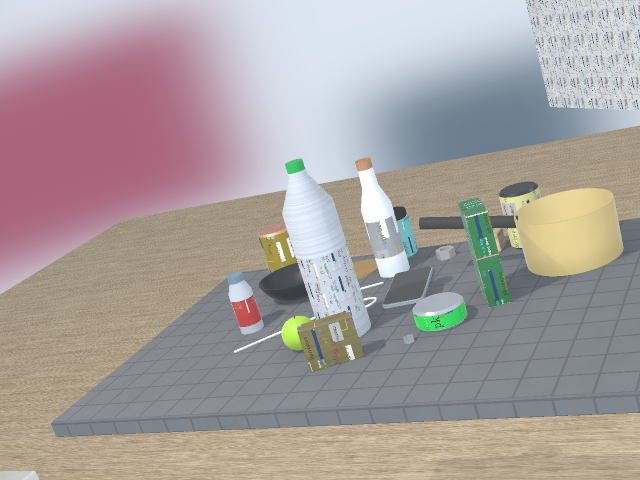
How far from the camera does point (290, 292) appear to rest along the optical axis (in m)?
1.836

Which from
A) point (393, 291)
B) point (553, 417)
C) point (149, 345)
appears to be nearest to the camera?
point (393, 291)

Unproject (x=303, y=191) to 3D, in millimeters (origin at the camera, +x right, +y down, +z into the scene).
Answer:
(-27, -79, 1554)

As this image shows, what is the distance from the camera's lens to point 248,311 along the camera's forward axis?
1.771m

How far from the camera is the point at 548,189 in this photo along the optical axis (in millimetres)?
5270

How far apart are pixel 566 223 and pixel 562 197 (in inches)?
6.54

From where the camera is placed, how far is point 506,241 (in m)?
1.847

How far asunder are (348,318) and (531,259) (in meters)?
0.354

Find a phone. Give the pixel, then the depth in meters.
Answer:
(408, 287), 1.743 meters

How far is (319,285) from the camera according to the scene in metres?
1.584

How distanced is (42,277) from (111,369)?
2.489 meters

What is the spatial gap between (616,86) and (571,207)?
508.4 centimetres

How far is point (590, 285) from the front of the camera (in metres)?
1.531

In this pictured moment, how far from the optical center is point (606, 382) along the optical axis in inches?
48.27

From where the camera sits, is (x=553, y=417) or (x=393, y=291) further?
(x=553, y=417)

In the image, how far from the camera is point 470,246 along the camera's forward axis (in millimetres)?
1600

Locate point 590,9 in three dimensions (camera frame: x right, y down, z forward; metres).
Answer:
(1.809, -1.542, 6.411)

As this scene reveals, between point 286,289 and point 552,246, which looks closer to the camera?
point 552,246
